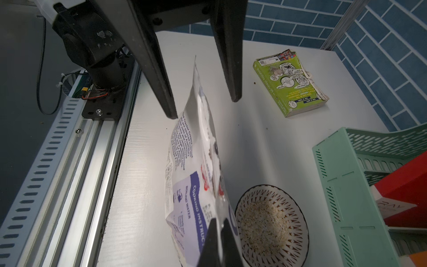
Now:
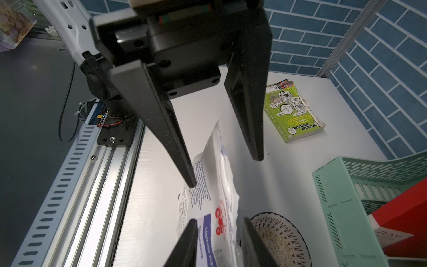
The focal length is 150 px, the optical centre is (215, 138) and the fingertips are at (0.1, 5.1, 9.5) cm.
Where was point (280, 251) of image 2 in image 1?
[276, 223]
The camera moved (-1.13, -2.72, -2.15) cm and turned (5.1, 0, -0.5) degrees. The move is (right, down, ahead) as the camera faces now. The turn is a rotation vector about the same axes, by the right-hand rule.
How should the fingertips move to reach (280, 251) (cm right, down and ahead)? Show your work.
Match in image 1: (276, 223)
Lens distortion: small
With the camera's turn undone = (276, 223) rotated by (-5.1, 0, 0.5) degrees = (279, 242)
Shift in y = 242 - 251 = -9 px, too small to triangulate
Estimated depth ≈ 26.2 cm
Right of the camera ≈ 11.3 cm
Down from the camera ≈ 18.5 cm
Offset = (right, down, depth) - fingertips = (11.3, 18.5, 26.2) - (0.1, 5.1, 9.5) = (11.2, 13.4, 16.7) cm
Between the fingers? no
